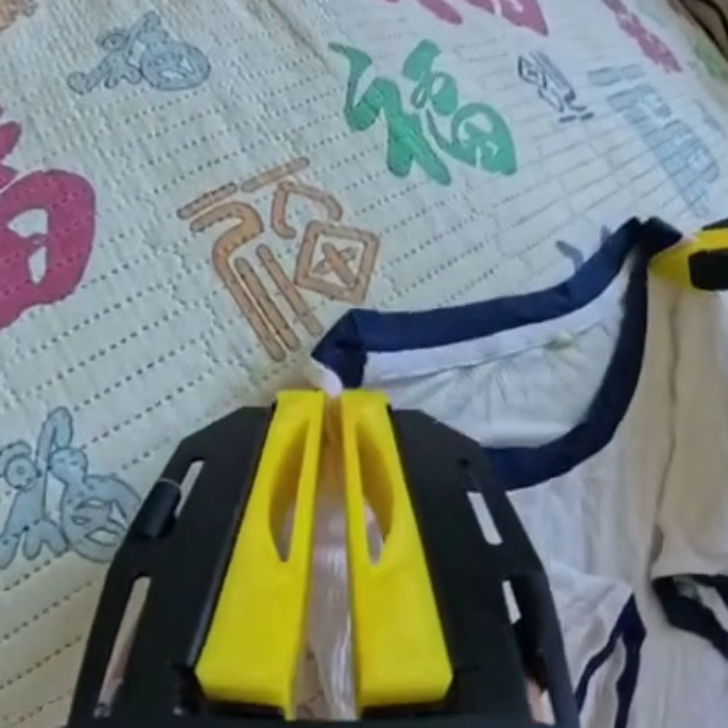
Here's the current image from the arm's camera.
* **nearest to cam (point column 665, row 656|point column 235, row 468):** Point column 235, row 468.
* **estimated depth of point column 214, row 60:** 20 cm.
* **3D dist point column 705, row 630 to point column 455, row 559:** 24 cm.
